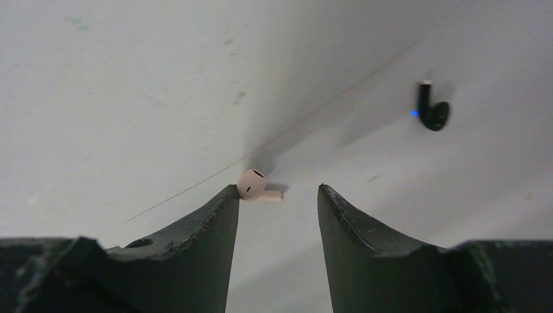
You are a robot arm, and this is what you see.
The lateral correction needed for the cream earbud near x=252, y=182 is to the left.
